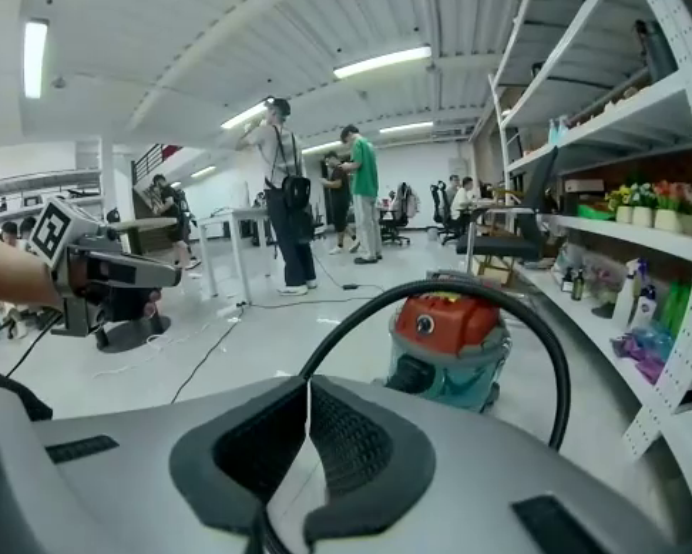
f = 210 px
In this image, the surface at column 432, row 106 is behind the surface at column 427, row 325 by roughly 343.0 cm.
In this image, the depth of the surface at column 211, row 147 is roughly 399.0 cm.
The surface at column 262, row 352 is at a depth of 99.7 cm.
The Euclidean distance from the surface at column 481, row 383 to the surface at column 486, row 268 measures 157.6 cm.
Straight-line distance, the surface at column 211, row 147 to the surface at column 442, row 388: 590.4 cm.
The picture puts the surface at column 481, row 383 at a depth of 46.3 cm.
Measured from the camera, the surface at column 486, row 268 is 173.7 cm away.
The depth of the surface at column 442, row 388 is 45.8 cm.
